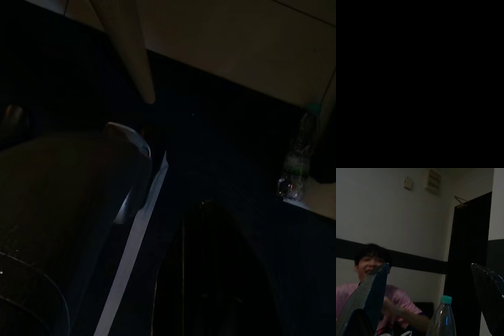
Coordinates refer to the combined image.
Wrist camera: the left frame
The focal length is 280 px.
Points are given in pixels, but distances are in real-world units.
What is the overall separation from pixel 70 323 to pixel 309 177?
1.924 ft

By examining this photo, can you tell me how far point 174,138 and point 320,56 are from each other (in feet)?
1.120

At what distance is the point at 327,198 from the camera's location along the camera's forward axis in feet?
1.961

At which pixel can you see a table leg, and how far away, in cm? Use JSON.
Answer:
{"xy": [127, 49], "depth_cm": 35.6}

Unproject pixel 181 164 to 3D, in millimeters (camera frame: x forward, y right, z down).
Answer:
(593, 29, -8)

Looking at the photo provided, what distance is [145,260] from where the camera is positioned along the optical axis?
633mm

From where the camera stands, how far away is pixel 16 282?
96mm

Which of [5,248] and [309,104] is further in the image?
[309,104]

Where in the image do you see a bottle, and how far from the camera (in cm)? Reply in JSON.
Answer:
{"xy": [296, 164], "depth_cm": 54.1}

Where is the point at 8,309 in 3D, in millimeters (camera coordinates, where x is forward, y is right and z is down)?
(91, -50, 45)

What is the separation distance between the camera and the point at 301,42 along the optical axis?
21.75 inches

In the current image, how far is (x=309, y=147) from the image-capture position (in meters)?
0.549

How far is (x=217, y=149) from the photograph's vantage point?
0.588 meters

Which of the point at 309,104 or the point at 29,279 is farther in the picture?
the point at 309,104

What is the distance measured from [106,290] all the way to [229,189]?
1.179ft

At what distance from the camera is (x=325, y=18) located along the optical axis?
0.544 meters

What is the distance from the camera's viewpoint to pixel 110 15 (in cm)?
28.6

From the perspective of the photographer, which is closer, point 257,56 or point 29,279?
point 29,279

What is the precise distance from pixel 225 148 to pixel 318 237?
29.0 centimetres
